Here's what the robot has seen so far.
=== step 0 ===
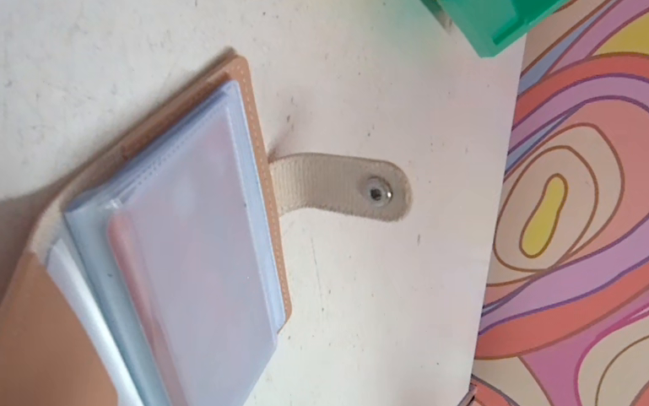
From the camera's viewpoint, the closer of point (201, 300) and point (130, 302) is point (130, 302).
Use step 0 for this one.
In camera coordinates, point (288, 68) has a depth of 8 inches.
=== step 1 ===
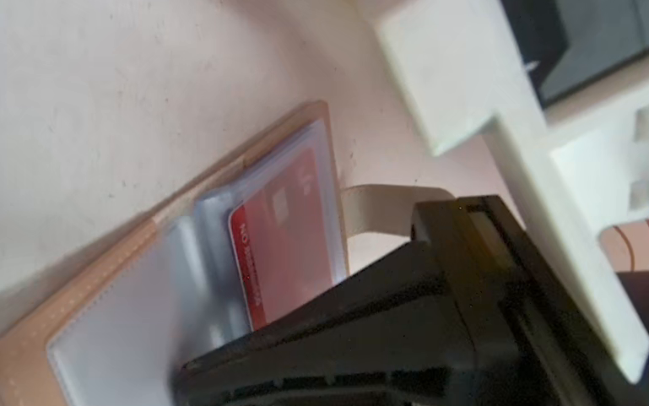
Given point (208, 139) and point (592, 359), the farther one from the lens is point (208, 139).
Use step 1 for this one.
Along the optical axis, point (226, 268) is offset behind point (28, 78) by 2 inches.
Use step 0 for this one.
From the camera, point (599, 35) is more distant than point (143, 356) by 23 inches.
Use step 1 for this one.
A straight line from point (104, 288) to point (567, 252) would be 4 inches long.
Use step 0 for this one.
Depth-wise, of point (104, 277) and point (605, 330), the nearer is point (104, 277).
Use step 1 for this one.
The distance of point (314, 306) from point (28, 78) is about 4 inches.
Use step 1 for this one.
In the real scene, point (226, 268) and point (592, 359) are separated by 4 inches, point to point.
